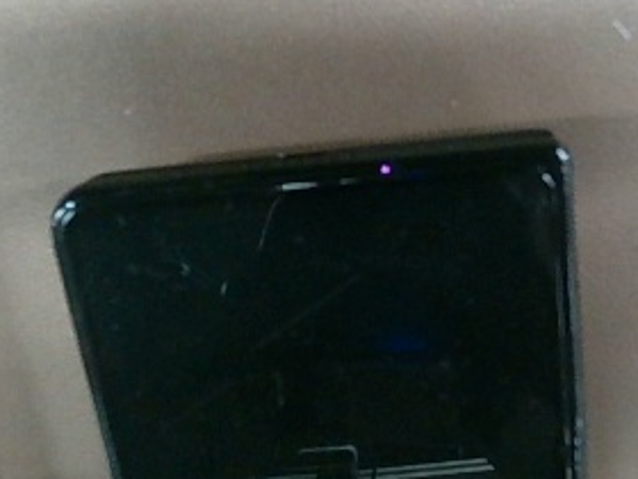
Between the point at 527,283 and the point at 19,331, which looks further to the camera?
the point at 19,331

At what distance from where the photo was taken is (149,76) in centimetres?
13.5

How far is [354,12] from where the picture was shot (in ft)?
0.420

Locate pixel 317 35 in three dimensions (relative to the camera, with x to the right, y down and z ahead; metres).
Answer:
(0.000, -0.030, 0.130)

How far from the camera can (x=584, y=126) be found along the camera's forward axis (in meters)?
0.128

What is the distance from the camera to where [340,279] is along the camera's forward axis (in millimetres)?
123

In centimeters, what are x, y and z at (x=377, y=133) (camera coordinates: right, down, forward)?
(0.9, -1.6, 13.3)

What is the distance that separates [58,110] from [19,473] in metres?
0.063

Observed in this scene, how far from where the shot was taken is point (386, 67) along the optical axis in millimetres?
130

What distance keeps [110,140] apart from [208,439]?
0.047m

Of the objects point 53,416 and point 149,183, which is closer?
point 149,183

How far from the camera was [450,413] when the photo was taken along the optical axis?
0.417ft

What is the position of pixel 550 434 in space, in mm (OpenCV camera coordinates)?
(34, 29, 126)

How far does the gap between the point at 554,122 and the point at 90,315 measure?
0.073m

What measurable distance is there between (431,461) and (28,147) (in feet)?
0.253

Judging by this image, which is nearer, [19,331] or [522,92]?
[522,92]

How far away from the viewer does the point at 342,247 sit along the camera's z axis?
12.2 cm

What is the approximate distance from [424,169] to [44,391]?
0.077 m

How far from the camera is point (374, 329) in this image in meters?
0.125

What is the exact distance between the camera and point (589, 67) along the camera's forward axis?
0.126 metres

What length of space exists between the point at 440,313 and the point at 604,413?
4.0 centimetres
